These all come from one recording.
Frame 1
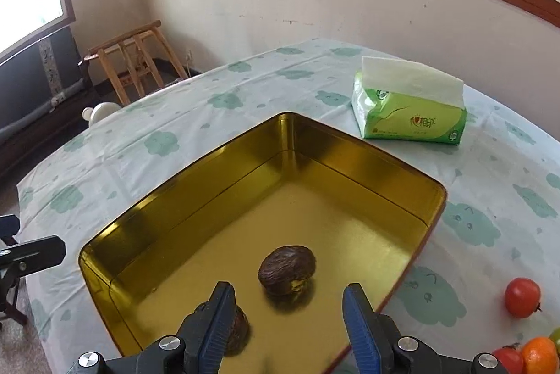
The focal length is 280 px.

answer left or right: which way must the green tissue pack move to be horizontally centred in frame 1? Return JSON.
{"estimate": "left"}
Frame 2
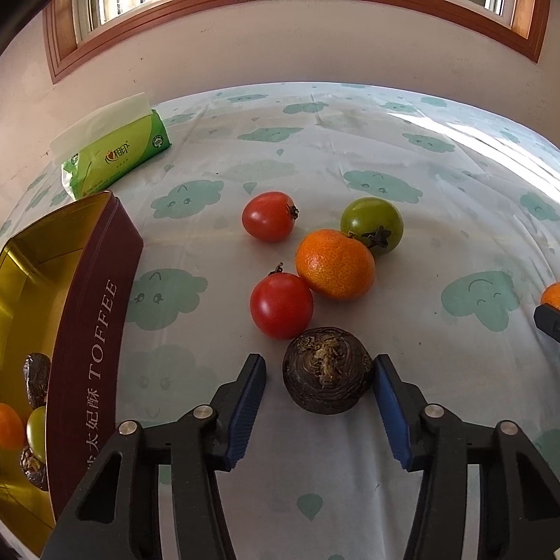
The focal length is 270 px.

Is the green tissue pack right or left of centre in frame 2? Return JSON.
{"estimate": "left"}
